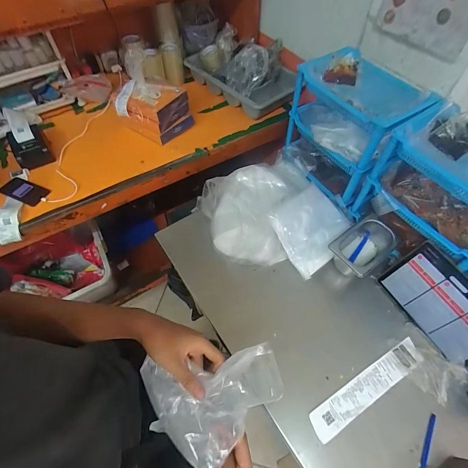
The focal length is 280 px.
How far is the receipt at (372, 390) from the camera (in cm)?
62.1
